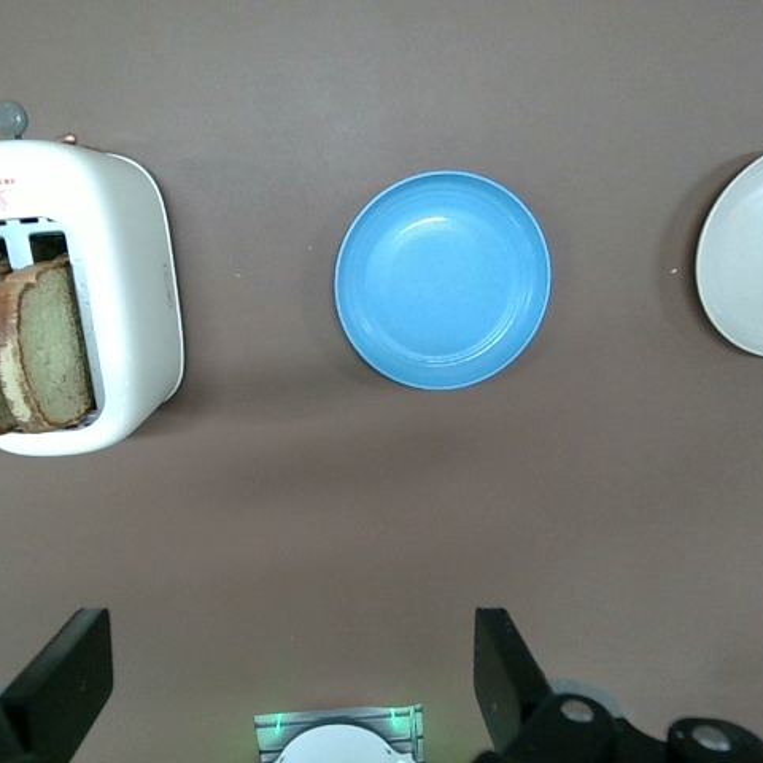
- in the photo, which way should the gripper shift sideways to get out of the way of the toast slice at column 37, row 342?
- right
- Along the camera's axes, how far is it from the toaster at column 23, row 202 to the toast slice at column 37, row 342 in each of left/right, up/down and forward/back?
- right: 1.9 cm / down: 9.5 cm / back: 1.9 cm
